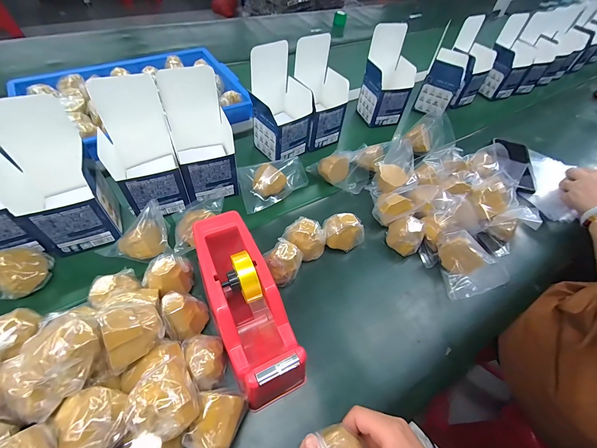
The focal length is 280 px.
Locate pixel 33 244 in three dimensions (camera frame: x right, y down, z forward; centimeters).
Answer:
(-35.2, 2.7, 37.2)

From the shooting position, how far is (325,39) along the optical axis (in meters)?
0.506

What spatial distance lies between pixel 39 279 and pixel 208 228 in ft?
0.748

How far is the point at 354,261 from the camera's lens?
1.427 ft

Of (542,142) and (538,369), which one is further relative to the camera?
(542,142)

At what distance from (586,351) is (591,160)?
457 millimetres

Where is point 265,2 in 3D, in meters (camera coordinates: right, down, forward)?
(-0.213, -1.425, 1.801)

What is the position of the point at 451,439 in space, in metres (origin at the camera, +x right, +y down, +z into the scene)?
(0.396, 0.558, 0.724)

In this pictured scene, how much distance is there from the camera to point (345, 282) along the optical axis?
0.422 meters

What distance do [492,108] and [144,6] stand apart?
2510 mm

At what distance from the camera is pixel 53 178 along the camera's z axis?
0.398 meters

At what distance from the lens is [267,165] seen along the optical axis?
1.553 feet

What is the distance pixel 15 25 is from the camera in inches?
66.60

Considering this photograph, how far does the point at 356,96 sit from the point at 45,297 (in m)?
0.684

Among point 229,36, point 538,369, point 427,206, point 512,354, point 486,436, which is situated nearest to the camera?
point 427,206

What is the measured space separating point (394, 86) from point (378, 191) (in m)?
0.293

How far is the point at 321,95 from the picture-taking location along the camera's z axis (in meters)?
0.587

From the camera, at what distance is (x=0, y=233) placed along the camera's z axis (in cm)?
34.1

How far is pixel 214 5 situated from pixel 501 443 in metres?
3.034

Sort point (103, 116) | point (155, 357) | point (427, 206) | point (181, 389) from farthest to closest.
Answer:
point (427, 206) → point (103, 116) → point (155, 357) → point (181, 389)

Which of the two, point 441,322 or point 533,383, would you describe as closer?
point 441,322

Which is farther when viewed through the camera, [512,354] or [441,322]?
[512,354]

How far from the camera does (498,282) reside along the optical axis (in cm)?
35.6
